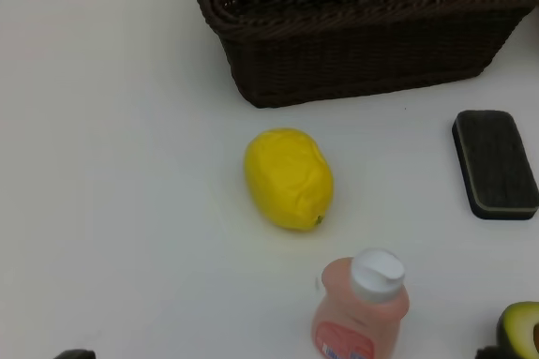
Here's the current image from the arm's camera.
- To approach the pink bottle at pixel column 360, row 315 from the side away from the eraser, do I come in from the right or left, in the camera view?
(A) left (B) right
- A
- Rotating the picture 90 degrees counterclockwise, which would sit farther right, the eraser or the pink bottle at pixel column 360, row 315?
(A) the pink bottle (B) the eraser
- A
- In a mirror-image copy of the picture, is the eraser farther left than the pink bottle at pixel column 360, row 315?
(A) no (B) yes
- B
